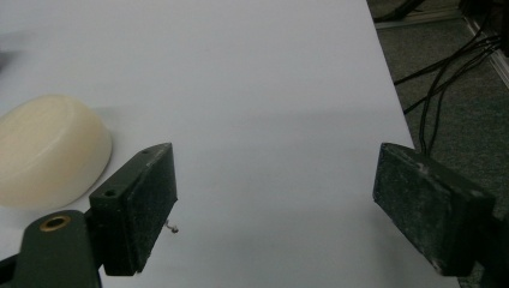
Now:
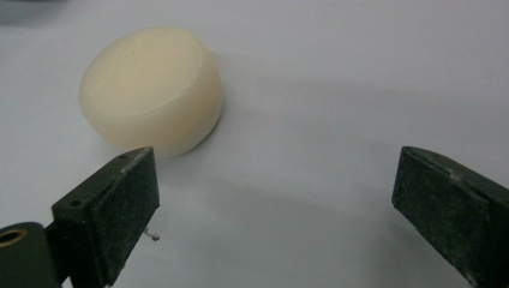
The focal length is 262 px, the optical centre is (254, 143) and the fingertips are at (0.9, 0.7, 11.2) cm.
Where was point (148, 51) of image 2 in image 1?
[28, 118]
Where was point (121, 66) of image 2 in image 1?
[4, 135]
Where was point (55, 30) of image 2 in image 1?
out of view
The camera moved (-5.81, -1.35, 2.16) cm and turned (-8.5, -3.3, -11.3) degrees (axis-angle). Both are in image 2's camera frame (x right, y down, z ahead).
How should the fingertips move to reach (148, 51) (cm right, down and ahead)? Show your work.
Same point in image 1: (28, 118)
Lens distortion: small
Without the rotation = (28, 118) rotated by (8.5, 3.3, 11.3) degrees = (58, 38)
Disparity in x = 58 - 148 = -90 px
Pixels from centre = 58 - 254 = -196 px
Depth = (focal length × move right - pixels from centre × move ahead) / disparity = (262 × (-5.81) - (-196) × 2.16) / (-90) = (-1522.22 - (-423.36)) / (-90) = -1098.86 / (-90) = 12.2 cm
Right of the camera = (x - centre x) × depth / focal length = (148 - 254) × 12.2 / 262 = -4.9 cm
Down from the camera = (y - centre y) × depth / focal length = (51 - 143) × 12.2 / 262 = -4.3 cm
From the fingertips = (right, down, depth) - fingertips = (-4.9, -4.3, 12.2) - (0.9, 0.7, 11.2) = (-5.8, -5.0, 1.0) cm
Between the fingers? no
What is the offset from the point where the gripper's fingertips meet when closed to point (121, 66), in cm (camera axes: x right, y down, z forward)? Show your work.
Same point in image 1: (4, 135)
Lens distortion: small
Without the rotation = (4, 135) rotated by (8.5, 3.3, 11.3) degrees = (35, 51)
Disparity in x = 35 - 121 = -86 px
Pixels from centre = 35 - 254 = -219 px
Depth = (focal length × move right - pixels from centre × move ahead) / disparity = (262 × (-5.81) - (-219) × 2.16) / (-86) = (-1522.22 - (-473.04)) / (-86) = -1049.18 / (-86) = 12.2 cm
Right of the camera = (x - centre x) × depth / focal length = (121 - 254) × 12.2 / 262 = -6.2 cm
Down from the camera = (y - centre y) × depth / focal length = (66 - 143) × 12.2 / 262 = -3.6 cm
From the fingertips = (right, down, depth) - fingertips = (-6.2, -3.6, 12.2) - (0.9, 0.7, 11.2) = (-7.1, -4.3, 1.0) cm
Between the fingers? no
